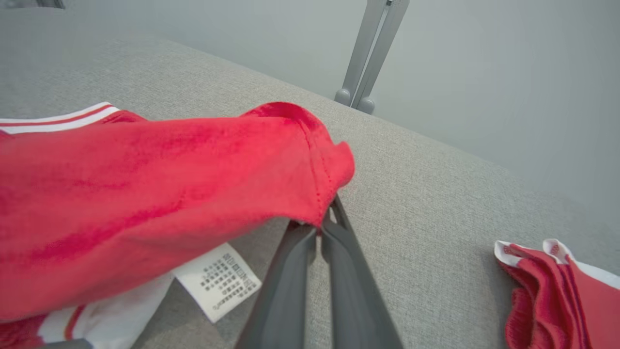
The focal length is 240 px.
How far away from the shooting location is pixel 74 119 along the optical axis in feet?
0.66

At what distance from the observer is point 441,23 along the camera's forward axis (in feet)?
1.51

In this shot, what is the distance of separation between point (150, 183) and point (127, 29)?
370 millimetres

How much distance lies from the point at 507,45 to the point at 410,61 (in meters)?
0.18

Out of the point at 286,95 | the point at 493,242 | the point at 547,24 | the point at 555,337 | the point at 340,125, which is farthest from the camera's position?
the point at 547,24

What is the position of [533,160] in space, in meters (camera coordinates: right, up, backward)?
(0.557, 0.033, -0.574)

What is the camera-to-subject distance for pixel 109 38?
33.3 centimetres

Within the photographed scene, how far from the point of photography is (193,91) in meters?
0.28

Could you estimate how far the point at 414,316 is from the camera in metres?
0.17

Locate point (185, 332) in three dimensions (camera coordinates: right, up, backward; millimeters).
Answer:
(-74, -95, -139)

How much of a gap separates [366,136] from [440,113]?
389 millimetres

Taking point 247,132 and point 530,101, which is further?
point 530,101

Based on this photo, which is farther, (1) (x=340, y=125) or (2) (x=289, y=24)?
(2) (x=289, y=24)

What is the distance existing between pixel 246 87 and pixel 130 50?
0.17 metres

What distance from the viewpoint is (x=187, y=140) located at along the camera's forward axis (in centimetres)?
16.3

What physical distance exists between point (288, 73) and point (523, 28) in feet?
1.66

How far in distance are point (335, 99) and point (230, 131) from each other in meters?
0.51

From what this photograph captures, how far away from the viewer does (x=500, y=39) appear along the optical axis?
444 millimetres

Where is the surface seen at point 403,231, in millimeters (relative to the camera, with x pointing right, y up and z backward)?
(85, -52, -214)

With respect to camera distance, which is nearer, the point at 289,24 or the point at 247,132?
the point at 247,132

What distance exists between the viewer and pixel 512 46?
1.454 ft

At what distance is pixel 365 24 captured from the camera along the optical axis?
1.667 ft

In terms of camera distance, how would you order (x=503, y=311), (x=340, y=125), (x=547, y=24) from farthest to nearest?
1. (x=547, y=24)
2. (x=340, y=125)
3. (x=503, y=311)
